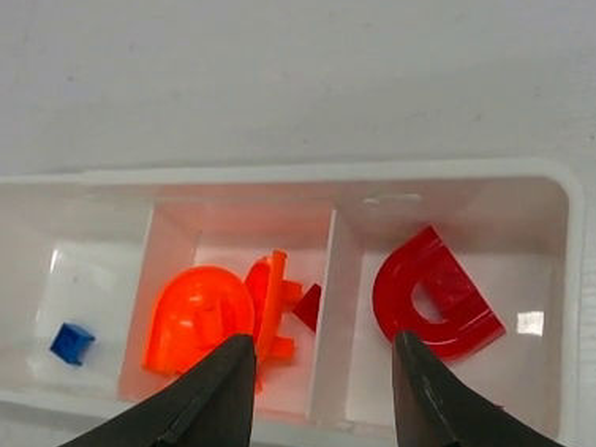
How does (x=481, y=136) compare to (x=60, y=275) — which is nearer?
(x=481, y=136)

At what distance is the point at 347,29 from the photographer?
321 mm

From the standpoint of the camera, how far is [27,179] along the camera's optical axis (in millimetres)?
292

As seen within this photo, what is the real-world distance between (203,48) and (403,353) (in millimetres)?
275

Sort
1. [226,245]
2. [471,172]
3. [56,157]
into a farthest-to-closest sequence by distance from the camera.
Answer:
[56,157], [226,245], [471,172]

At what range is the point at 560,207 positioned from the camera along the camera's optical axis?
19.5 cm

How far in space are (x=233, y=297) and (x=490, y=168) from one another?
0.12 m

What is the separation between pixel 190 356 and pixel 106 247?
9.8 centimetres

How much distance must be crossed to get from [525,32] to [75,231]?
246 mm

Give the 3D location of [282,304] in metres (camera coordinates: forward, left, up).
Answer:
(0.265, 0.006, -0.034)

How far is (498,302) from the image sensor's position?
241 millimetres

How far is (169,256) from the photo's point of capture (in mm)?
288

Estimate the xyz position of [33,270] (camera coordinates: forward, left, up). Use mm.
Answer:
(342, 140, -26)

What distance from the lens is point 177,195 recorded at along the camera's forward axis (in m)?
0.26

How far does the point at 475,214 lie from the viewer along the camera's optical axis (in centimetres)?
22.8

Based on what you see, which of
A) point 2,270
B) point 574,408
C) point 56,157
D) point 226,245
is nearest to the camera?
point 574,408

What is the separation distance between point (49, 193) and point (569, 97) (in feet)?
0.77

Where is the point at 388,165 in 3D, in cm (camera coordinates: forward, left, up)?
(21.5, -3.1, 2.0)

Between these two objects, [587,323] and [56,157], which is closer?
[587,323]

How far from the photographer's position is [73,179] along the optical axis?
27.8 centimetres

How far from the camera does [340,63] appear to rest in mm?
315

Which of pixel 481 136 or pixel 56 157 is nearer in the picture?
pixel 481 136

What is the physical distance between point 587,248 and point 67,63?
0.32m
